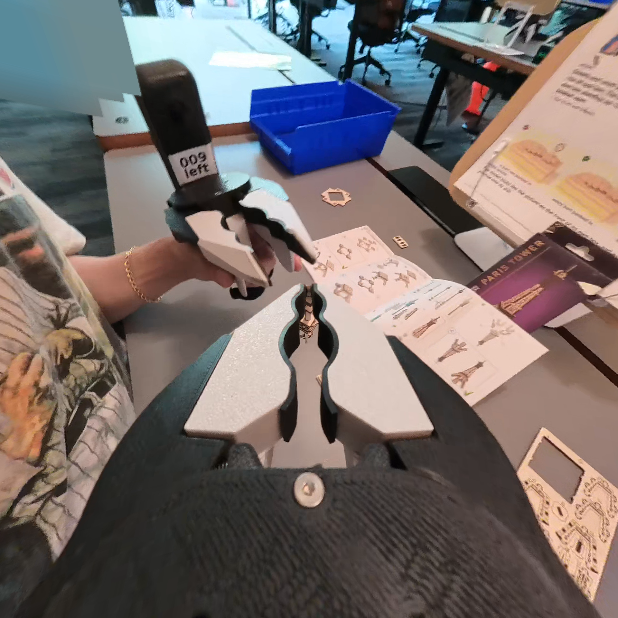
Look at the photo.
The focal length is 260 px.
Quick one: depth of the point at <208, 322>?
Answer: 36.0 centimeters
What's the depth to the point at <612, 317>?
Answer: 30.6 centimeters
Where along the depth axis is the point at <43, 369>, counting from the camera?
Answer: 18.6 centimeters
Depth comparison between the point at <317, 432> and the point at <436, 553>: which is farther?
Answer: The point at <317, 432>
